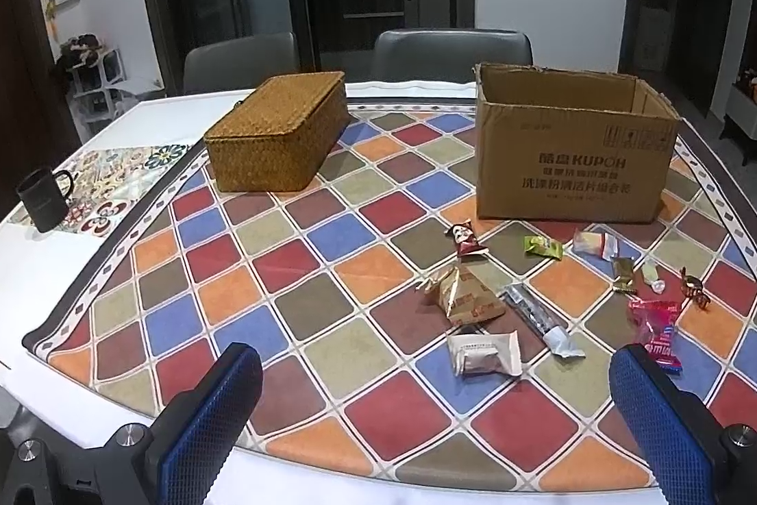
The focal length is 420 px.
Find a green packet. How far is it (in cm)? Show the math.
Pixel: (544, 246)
Endpoints: (523, 244), (565, 250)
Size in the image = √((565 - 523)² + (250 - 244)²) = 42 px
Actual size ≈ 4.9 cm
Depth = focal length × actual size / size in the image = 420 × 4.9 / 42 = 49.0 cm
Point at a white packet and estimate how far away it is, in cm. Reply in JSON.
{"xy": [486, 355], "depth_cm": 33.2}
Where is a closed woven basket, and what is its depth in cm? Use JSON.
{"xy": [280, 138], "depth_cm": 52.5}
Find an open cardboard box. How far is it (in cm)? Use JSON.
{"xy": [571, 152], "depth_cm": 44.2}
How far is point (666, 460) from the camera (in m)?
0.071
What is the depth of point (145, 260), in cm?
47.1
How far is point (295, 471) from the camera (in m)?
0.277
